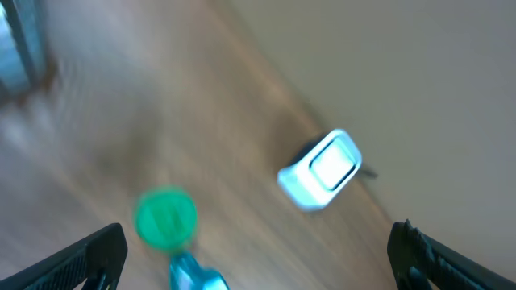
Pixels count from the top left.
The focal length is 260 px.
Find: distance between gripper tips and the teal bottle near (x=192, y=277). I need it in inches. 9 inches
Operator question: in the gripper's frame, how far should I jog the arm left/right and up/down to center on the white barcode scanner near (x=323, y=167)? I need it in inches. 4 inches to the right, 6 inches down
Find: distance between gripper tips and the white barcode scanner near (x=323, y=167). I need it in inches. 15 inches
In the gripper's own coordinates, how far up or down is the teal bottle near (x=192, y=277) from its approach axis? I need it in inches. 7 inches down
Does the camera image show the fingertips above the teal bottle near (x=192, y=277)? yes
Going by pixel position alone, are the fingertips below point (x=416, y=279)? no
